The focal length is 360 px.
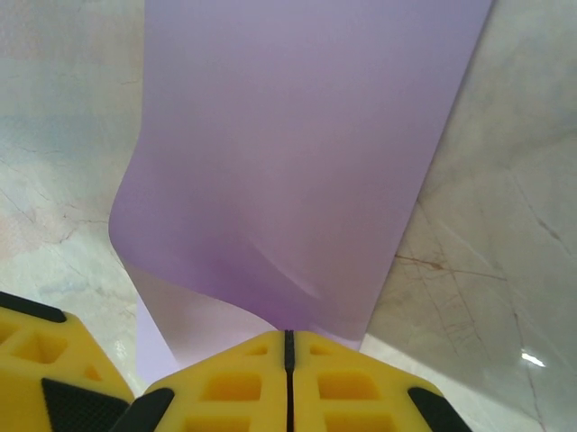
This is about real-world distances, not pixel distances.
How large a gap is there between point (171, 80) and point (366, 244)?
80 mm

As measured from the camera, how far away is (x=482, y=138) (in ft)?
0.237

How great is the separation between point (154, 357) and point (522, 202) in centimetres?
16.0

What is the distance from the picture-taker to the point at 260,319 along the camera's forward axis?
0.121 meters

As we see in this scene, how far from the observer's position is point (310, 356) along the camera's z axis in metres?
0.075

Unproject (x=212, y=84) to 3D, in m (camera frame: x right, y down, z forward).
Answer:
(-0.021, -0.040, 0.105)

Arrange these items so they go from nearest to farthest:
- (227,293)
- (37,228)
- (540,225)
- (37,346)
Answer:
1. (540,225)
2. (37,346)
3. (227,293)
4. (37,228)

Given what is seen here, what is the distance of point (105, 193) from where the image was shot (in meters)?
0.151

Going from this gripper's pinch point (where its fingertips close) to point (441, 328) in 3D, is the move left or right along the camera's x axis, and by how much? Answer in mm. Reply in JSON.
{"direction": "right", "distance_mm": 38}

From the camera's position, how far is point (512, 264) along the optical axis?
0.075 m

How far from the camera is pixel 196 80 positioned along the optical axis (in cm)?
10.8

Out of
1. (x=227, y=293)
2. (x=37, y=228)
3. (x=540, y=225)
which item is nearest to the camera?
(x=540, y=225)

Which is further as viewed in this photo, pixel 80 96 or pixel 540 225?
pixel 80 96

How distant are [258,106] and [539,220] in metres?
0.072

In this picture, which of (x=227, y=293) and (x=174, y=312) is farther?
(x=174, y=312)

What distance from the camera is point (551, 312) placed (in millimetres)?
74

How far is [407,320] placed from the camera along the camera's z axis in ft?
0.301

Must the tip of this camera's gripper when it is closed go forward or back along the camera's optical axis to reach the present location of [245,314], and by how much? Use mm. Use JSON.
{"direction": "forward", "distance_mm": 31}

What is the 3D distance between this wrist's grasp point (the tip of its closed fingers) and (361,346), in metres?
0.023

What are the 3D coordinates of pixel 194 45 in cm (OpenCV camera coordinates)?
(-2.7, -5.1, 10.5)

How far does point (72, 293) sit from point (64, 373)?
5.04 inches

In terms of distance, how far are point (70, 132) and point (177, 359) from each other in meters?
0.109

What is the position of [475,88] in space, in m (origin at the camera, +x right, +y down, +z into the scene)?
(0.038, -0.026, 0.070)

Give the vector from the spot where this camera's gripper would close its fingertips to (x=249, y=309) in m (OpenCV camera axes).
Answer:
(-0.014, -0.003, 0.030)

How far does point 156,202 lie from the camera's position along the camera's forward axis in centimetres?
13.4

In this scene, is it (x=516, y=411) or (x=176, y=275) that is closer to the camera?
(x=516, y=411)

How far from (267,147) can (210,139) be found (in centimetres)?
2.2
